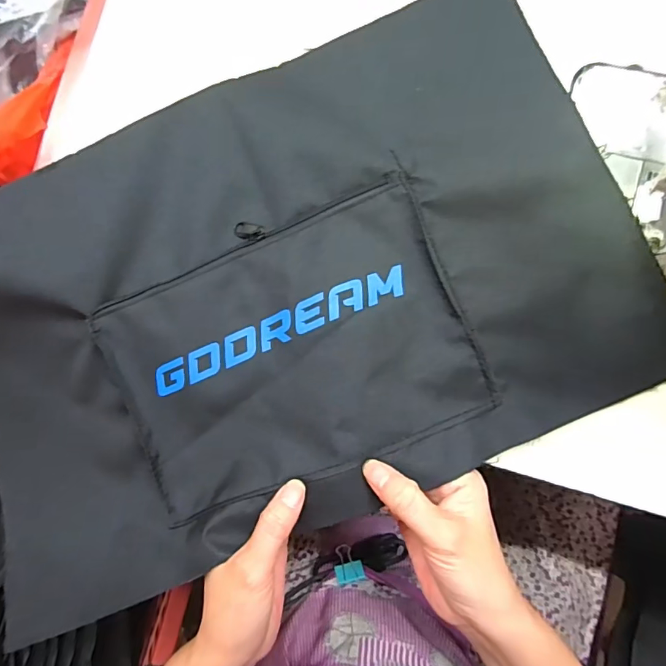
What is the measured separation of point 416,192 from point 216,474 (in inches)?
9.26

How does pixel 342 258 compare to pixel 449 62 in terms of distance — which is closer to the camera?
pixel 342 258

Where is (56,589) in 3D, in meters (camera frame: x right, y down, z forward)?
(-0.191, 0.176, 0.290)

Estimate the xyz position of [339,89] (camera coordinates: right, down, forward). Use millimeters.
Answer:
(2, -181, 335)

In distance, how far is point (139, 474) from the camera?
30.9 centimetres

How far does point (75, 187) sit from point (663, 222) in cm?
40.6

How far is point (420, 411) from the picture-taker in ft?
0.968

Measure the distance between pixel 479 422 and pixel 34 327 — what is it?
1.038 feet

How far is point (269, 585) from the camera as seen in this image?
0.268 m

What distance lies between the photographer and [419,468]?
28.3 centimetres

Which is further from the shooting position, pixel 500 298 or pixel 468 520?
pixel 500 298

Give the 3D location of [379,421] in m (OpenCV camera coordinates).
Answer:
(0.027, 0.055, 0.286)

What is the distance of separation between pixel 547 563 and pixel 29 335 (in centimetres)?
51.1

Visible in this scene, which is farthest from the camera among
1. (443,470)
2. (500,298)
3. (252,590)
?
(500,298)

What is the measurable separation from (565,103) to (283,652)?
18.40 inches

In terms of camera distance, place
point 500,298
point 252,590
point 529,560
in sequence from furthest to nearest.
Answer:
point 529,560
point 500,298
point 252,590

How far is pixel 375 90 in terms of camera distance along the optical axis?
13.33 inches

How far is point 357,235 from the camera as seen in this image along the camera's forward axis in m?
0.305

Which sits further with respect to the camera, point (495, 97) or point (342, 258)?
point (495, 97)

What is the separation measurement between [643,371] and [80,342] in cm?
39.2

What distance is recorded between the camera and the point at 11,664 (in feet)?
1.297

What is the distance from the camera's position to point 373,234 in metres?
0.306

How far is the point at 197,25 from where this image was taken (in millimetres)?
378
